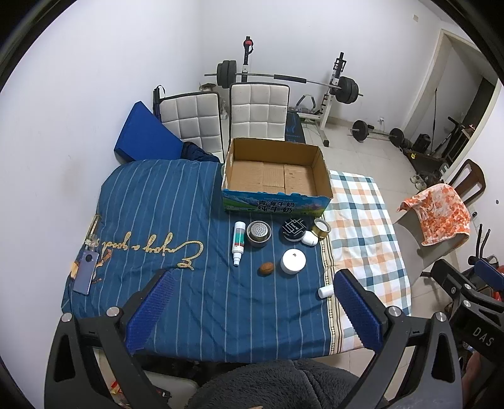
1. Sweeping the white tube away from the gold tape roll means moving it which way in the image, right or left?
left
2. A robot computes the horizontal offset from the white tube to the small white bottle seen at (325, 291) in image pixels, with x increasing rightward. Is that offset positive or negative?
positive
